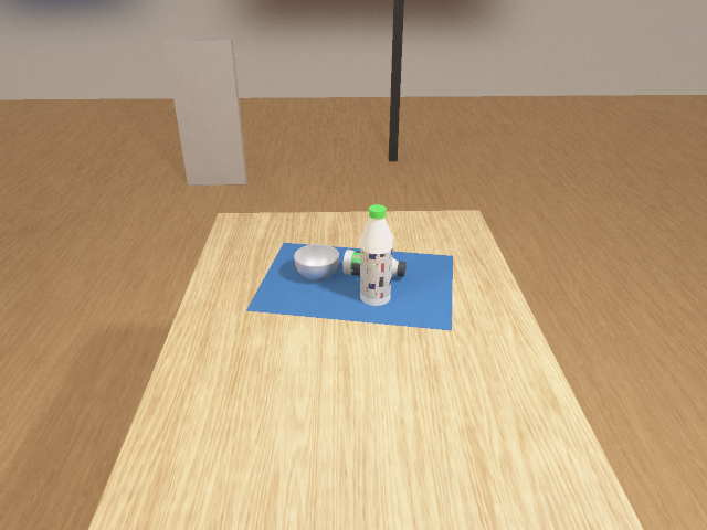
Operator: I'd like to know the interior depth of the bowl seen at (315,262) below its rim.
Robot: ~4.1 cm
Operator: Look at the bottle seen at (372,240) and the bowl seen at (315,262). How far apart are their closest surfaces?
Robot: ~6.4 cm
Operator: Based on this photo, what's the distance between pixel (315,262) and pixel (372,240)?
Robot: ~21.3 cm
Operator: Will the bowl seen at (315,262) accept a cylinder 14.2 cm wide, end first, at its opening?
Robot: no
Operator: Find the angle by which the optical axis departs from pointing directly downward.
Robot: ~59°
